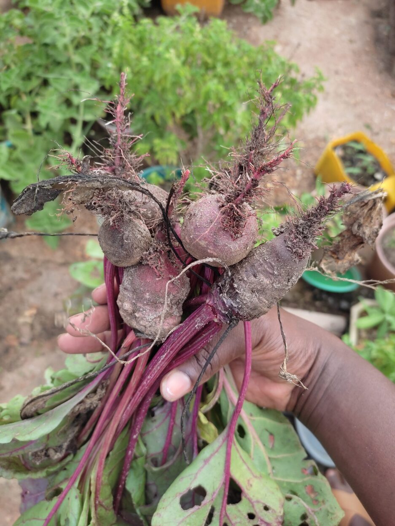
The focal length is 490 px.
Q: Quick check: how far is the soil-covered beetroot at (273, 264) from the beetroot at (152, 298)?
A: 8.9 cm
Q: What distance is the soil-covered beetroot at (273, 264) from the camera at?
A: 32.3 cm
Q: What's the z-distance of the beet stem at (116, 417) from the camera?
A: 37.9 cm
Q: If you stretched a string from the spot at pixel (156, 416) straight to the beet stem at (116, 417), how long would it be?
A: 5.0 cm
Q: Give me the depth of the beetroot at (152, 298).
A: 34.9 cm
